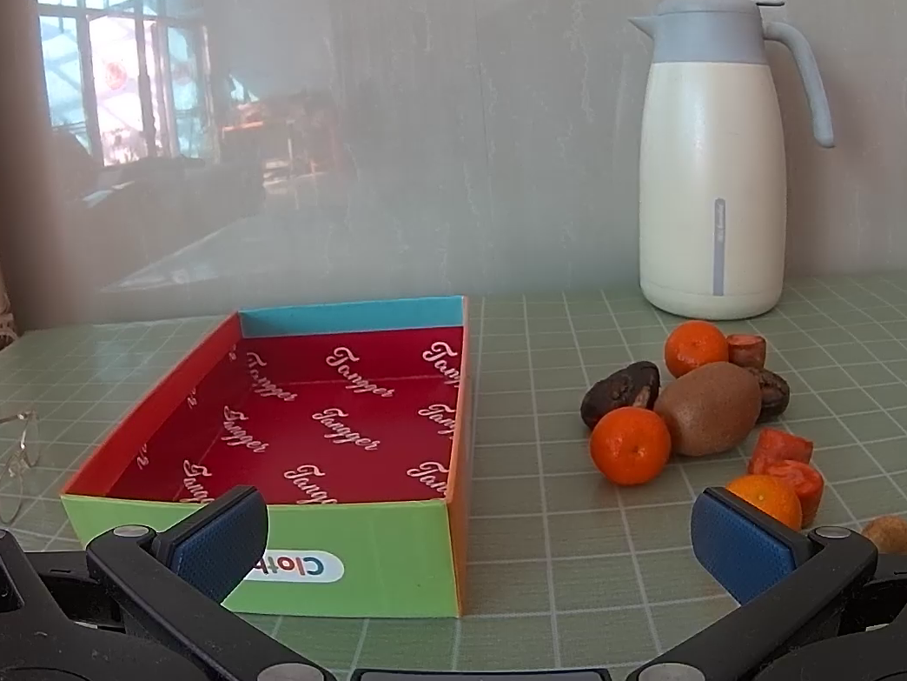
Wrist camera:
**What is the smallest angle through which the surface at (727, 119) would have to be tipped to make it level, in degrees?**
81 degrees.

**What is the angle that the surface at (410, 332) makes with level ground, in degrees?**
85 degrees.

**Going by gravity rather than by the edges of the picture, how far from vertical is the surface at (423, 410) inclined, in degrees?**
89 degrees.

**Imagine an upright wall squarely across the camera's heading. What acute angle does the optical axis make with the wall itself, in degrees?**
68 degrees.

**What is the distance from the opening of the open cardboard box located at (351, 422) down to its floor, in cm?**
5.6 cm.

